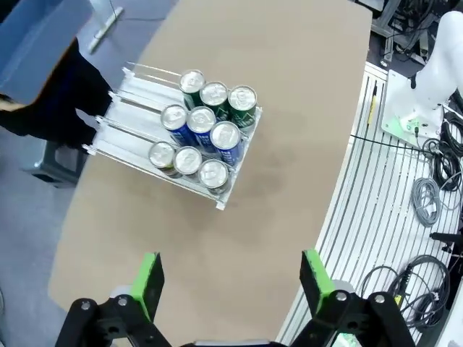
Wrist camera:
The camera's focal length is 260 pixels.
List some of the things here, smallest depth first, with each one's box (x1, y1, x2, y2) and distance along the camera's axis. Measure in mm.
blue soda can: [211, 121, 242, 166]; 446 mm
silver soda can: [199, 159, 231, 195]; 451 mm
blue soda can: [187, 106, 216, 153]; 452 mm
green soda can: [228, 85, 257, 128]; 456 mm
blue soda can: [161, 105, 197, 146]; 458 mm
silver soda can: [174, 146, 203, 181]; 459 mm
green soda can: [200, 82, 230, 121]; 460 mm
silver soda can: [148, 142, 182, 179]; 465 mm
green soda can: [179, 70, 205, 111]; 469 mm
gray stool: [21, 138, 86, 188]; 1238 mm

